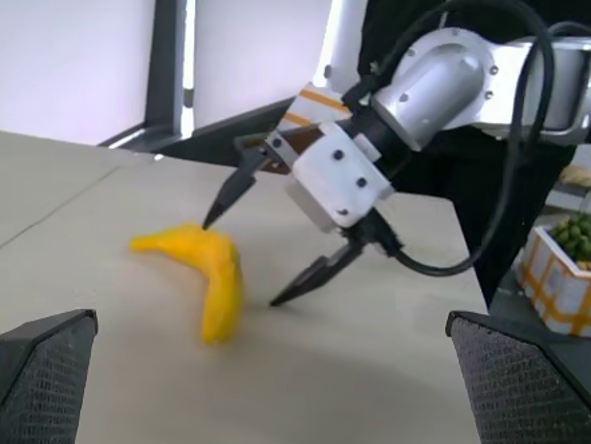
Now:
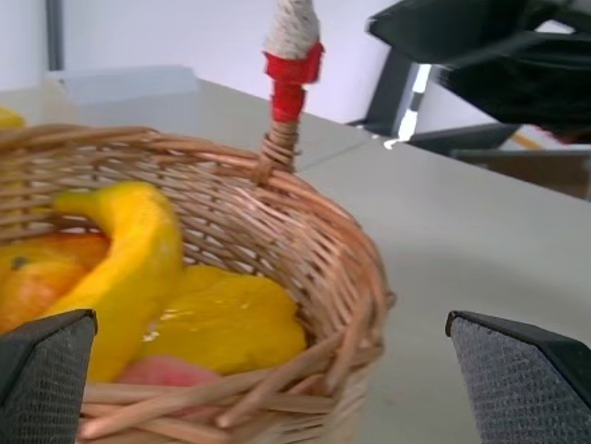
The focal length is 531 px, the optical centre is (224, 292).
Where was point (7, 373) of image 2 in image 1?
on the gripper
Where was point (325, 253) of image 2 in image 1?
out of view
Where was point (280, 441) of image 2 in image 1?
out of view
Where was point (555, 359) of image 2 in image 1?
on the gripper
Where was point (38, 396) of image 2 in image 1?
on the gripper
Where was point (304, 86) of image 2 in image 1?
out of view
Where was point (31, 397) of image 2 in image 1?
on the gripper
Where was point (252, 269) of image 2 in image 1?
out of view
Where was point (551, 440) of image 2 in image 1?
on the gripper
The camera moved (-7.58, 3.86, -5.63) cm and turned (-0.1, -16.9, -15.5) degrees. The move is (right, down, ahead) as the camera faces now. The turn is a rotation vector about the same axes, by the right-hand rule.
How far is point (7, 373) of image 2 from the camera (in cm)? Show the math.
In image 1: it moves with the camera, so can't triangulate
Depth by eye ≈ 7.1 cm
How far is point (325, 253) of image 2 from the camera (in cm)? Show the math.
In image 1: out of view, so can't triangulate
Depth by eye ≈ 24.4 cm
